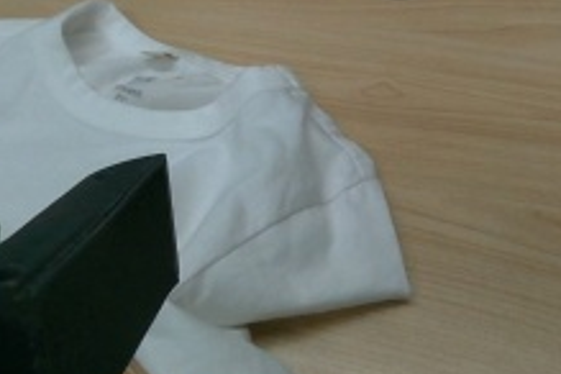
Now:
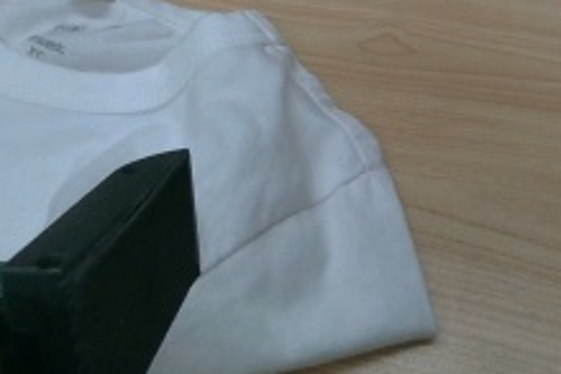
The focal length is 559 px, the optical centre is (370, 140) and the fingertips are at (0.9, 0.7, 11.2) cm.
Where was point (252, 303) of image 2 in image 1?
[277, 265]
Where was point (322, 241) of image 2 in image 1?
[329, 227]
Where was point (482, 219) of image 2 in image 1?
[450, 217]
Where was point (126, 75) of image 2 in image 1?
[188, 112]
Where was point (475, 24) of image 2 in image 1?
[451, 74]
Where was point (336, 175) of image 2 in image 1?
[341, 182]
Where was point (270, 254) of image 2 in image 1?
[291, 233]
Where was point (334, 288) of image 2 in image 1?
[336, 259]
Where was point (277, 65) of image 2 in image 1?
[299, 104]
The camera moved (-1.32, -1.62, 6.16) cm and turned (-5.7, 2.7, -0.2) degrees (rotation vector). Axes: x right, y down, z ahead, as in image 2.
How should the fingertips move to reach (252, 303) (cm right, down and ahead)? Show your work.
In image 1: (277, 265)
Lens distortion: small
Corrected for the turn = (277, 265) rotated by (5.7, -2.7, 0.2) degrees = (251, 208)
Disparity in y = 208 - 303 = -95 px
Pixels from centre = 208 - 140 = 68 px
Depth = (focal length × move down - pixels from centre × move ahead) / disparity = (559 × (-1.62) - 68 × 6.16) / (-95) = (-905.58 - 418.88) / (-95) = -1324.46 / (-95) = 13.9 cm
Right of the camera = (x - centre x) × depth / focal length = (252 - 370) × 13.9 / 559 = -2.9 cm
Down from the camera = (y - centre y) × depth / focal length = (303 - 140) × 13.9 / 559 = 4.1 cm
Offset = (right, down, depth) - fingertips = (-2.9, 4.1, 13.9) - (0.9, 0.7, 11.2) = (-3.8, 3.4, 2.7) cm
Between the fingers? no
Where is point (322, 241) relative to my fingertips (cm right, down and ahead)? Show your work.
In image 1: (329, 227)
Lens distortion: small
Corrected for the turn = (329, 227) rotated by (5.7, -2.7, 0.2) degrees = (303, 171)
Disparity in y = 171 - 241 = -70 px
Pixels from centre = 171 - 140 = 31 px
Depth = (focal length × move down - pixels from centre × move ahead) / disparity = (559 × (-1.62) - 31 × 6.16) / (-70) = (-905.58 - 190.96) / (-70) = -1096.54 / (-70) = 15.7 cm
Right of the camera = (x - centre x) × depth / focal length = (322 - 370) × 15.7 / 559 = -1.3 cm
Down from the camera = (y - centre y) × depth / focal length = (241 - 140) × 15.7 / 559 = 2.8 cm
Offset = (right, down, depth) - fingertips = (-1.3, 2.8, 15.7) - (0.9, 0.7, 11.2) = (-2.2, 2.1, 4.5) cm
Between the fingers? no
